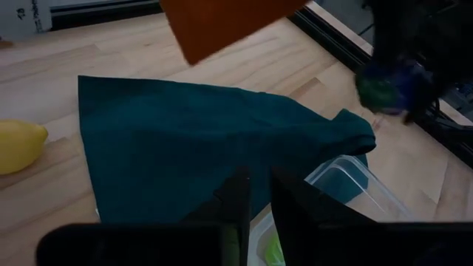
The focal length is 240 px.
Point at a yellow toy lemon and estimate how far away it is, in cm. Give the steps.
Position in the image: (24, 135)
Edges: (24, 121), (24, 168)
Apparent size = 168 - 121 = 47 px
Actual size: about 3.9 cm
Depth = focal length * actual size / apparent size = 240 * 3.9 / 47 = 19.9 cm
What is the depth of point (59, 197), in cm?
20.4
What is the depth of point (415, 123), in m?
0.477
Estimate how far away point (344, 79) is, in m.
0.484
